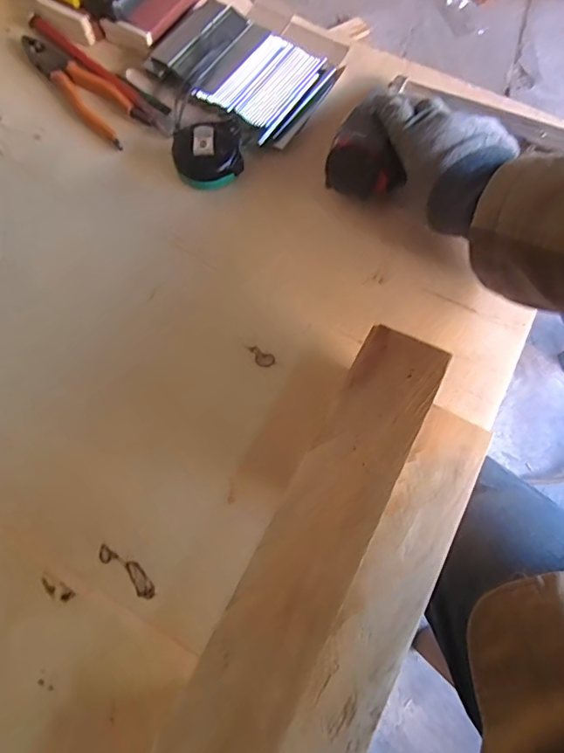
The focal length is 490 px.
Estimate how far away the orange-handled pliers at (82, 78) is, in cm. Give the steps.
Opposite edges: (21, 36), (150, 125)
Real span across the view ≈ 17.3 cm
Span in the image = √((150 - 21)² + (125 - 36)²) = 157 px
Distance = focal length × real span / span in the image = 490 × 17.3 / 157 = 54.0 cm
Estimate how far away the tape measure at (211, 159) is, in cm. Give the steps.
Opposite edges: (171, 154), (242, 154)
Real span across the view ≈ 7.1 cm
Span in the image = 242 - 171 = 71 px
Distance = focal length × real span / span in the image = 490 × 7.1 / 71 = 49.0 cm
